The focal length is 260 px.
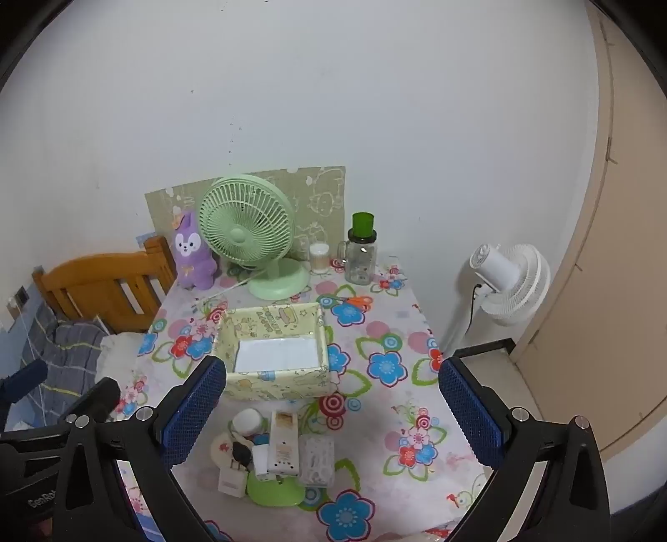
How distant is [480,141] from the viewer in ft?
1.89

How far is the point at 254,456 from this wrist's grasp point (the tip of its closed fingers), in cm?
31.6

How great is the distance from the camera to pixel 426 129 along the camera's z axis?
0.56m

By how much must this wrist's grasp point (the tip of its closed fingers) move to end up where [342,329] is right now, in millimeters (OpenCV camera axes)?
(22, 61, 432)

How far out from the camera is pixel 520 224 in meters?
0.76

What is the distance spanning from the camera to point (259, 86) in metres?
0.46

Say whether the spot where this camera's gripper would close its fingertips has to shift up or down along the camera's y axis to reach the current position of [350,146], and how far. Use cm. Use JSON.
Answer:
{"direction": "up", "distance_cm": 39.0}

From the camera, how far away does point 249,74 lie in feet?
1.42

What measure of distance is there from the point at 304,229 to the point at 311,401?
0.47m

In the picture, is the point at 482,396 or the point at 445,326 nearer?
the point at 482,396

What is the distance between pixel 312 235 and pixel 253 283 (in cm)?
21.8

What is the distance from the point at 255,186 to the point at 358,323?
1.191 ft

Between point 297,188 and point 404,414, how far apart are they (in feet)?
1.93

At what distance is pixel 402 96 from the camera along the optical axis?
503mm

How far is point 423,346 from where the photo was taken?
0.52m

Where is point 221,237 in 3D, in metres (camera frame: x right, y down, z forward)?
(-0.226, -0.098, 0.487)

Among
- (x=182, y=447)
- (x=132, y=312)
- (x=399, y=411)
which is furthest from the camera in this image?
(x=132, y=312)

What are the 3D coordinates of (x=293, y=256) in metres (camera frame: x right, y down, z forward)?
(-0.117, -0.088, 0.776)

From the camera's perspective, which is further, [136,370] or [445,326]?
[445,326]

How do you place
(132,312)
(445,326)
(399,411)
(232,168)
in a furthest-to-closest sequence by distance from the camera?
(445,326) > (132,312) > (232,168) > (399,411)

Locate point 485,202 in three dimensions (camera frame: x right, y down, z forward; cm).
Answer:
(50.7, -27.3, 70.6)

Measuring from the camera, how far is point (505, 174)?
641mm

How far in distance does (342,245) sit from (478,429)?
730mm

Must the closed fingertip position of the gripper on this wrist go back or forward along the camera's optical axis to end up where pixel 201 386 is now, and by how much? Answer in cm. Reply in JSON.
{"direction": "back", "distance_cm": 4.8}

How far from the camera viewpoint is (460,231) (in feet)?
2.52

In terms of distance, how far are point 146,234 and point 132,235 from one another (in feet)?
0.20

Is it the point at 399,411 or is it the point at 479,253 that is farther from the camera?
the point at 479,253
